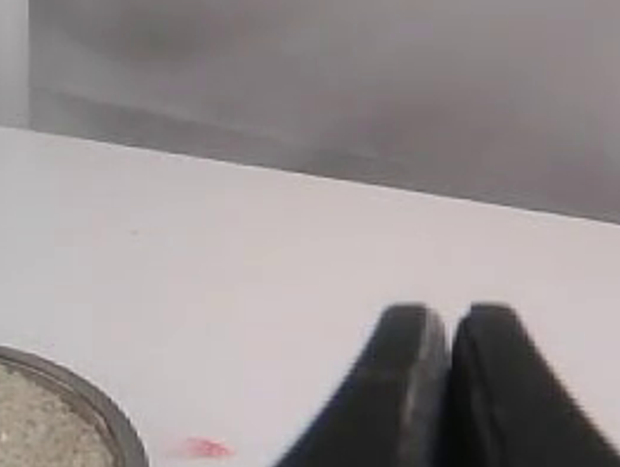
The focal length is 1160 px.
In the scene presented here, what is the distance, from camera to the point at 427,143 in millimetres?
853

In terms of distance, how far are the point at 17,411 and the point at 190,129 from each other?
474 millimetres

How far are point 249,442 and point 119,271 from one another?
0.17m

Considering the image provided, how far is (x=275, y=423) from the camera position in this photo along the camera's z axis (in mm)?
507

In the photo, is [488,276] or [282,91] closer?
[488,276]

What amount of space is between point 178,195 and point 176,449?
0.26 metres

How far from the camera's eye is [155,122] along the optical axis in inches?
36.34

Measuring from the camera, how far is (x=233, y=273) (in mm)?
632

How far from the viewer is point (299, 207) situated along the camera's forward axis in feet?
2.33

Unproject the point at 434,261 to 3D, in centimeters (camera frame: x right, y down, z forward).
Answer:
(6.9, 1.6, 65.1)

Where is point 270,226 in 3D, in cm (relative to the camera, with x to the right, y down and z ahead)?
(-2.2, -0.4, 68.5)

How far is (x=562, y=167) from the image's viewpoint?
2.695 ft

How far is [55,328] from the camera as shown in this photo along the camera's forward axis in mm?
576

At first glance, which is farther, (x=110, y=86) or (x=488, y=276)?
(x=110, y=86)

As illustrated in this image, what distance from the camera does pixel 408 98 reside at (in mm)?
844

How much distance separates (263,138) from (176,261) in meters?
0.27

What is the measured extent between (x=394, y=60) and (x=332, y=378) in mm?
354

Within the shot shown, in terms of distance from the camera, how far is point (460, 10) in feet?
2.63

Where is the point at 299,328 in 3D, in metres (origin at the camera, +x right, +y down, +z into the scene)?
(-0.005, 0.046, 0.579)

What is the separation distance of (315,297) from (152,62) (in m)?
0.35
